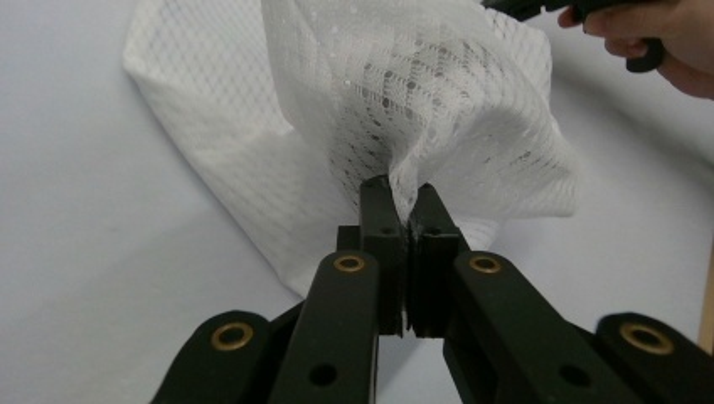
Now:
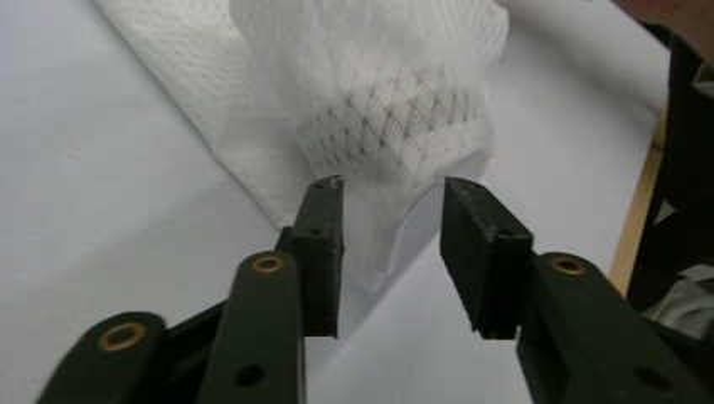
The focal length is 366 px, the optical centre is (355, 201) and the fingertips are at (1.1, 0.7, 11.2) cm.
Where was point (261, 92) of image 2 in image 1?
[319, 202]
